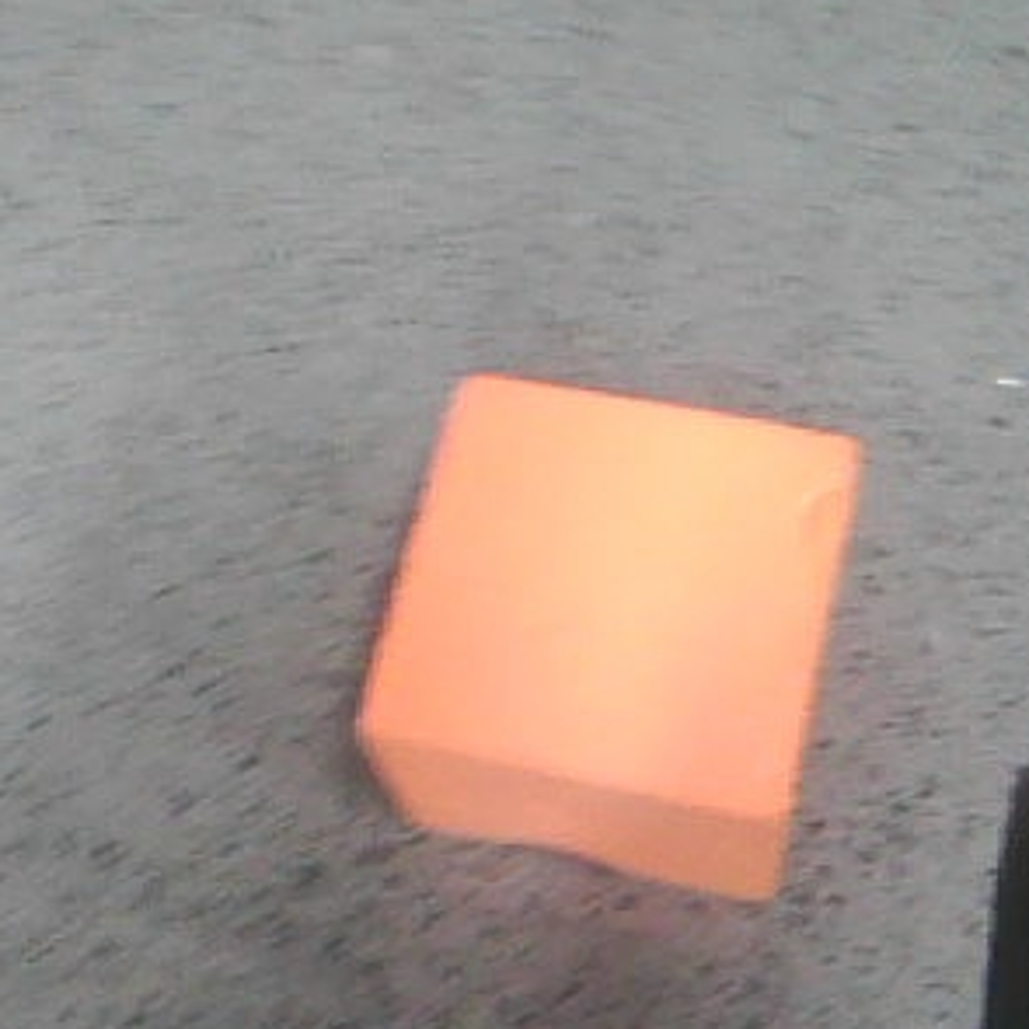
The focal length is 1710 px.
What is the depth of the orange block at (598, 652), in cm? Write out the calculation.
True span ~ 7.2 cm
Endpoints: (560, 846), (648, 401)
Span in pixels = sqrt((648 - 560)**2 + (846 - 401)**2) = 454 px
Depth = focal length * true span / span in pixels = 1710 * 7.2 / 454 = 27.1 cm
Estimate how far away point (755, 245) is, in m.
0.34
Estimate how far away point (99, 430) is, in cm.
34.8
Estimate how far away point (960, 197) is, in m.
0.33
